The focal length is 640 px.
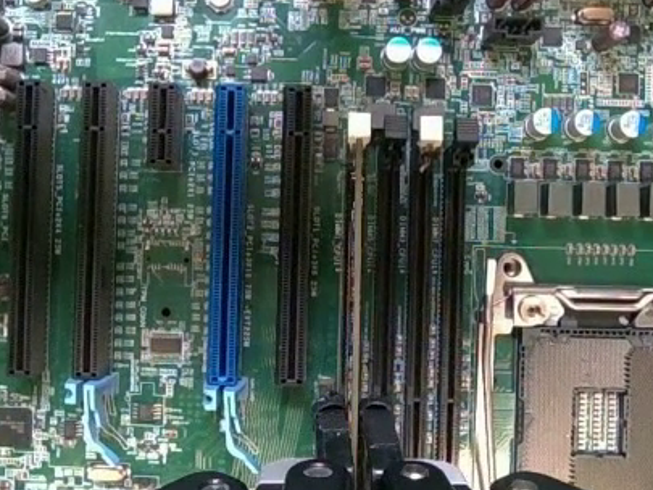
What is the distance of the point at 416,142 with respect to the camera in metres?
0.20

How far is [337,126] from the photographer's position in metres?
0.20

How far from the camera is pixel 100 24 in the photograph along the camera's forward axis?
197mm

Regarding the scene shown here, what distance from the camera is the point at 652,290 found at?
199mm

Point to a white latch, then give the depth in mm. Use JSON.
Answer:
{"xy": [357, 129], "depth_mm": 180}

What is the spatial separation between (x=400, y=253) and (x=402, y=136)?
0.123ft

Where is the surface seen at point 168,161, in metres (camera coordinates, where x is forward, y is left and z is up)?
(0.191, 0.048, 0.025)

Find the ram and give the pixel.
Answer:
(353, 268)

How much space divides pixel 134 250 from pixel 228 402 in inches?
2.19

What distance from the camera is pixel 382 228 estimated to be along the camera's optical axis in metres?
0.20

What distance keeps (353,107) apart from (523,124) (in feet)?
0.17

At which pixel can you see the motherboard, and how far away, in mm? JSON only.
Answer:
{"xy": [176, 318], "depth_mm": 197}

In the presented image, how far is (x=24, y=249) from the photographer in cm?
18.9

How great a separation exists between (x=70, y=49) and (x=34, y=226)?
0.06m

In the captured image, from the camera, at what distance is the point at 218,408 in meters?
0.20

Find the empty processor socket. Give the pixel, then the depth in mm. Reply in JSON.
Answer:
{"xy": [602, 390], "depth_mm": 198}

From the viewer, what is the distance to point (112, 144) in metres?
0.19

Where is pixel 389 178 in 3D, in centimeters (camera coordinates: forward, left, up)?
(19.6, -1.9, 2.0)
